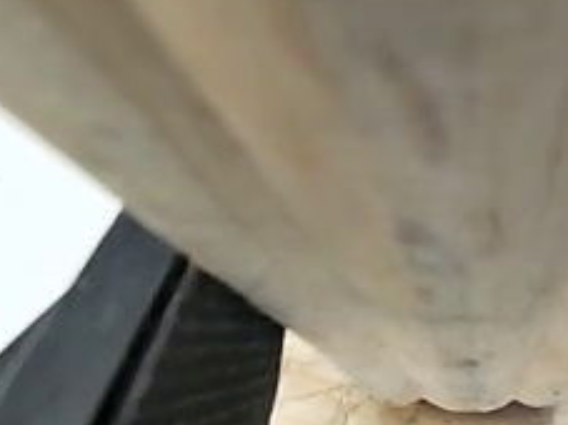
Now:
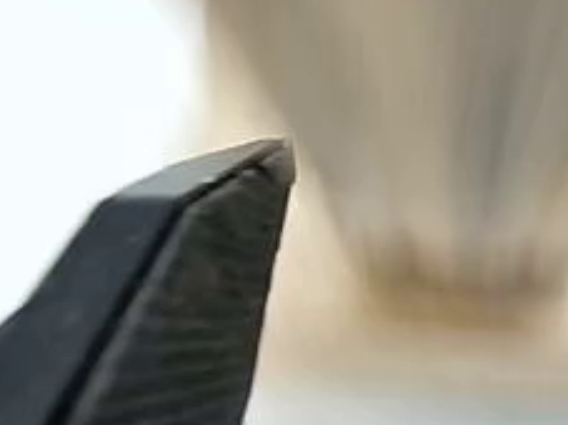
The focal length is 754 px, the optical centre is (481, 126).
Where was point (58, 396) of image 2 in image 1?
on the gripper
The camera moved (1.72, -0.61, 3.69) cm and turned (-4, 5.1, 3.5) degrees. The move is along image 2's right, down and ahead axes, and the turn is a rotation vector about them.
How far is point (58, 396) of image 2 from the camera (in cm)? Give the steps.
Match in image 1: it moves with the camera, so can't triangulate
Estimated depth ~ 5.5 cm
